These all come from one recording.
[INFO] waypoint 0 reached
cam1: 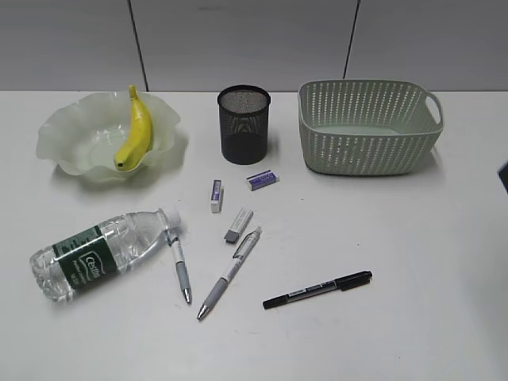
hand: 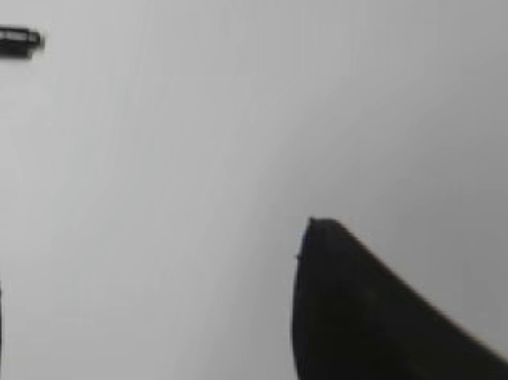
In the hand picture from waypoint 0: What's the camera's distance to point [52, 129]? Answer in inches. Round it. 13 in
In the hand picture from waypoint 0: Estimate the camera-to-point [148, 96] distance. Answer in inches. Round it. 13 in
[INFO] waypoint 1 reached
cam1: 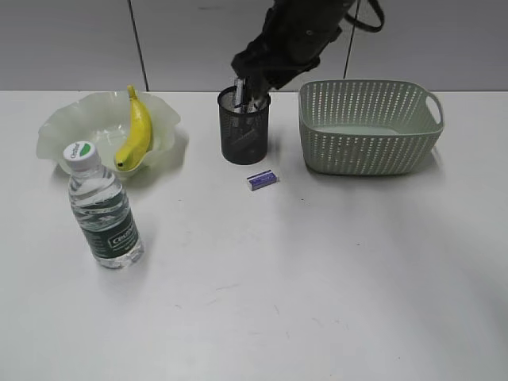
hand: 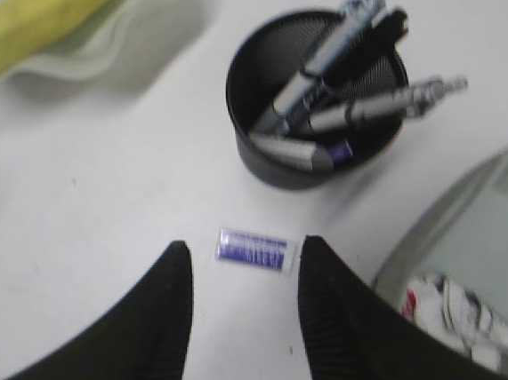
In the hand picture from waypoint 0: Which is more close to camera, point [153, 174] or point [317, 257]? point [317, 257]
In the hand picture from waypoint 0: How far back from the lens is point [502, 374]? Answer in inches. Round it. 3 in
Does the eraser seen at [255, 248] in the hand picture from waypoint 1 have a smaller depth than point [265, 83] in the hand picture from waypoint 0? yes
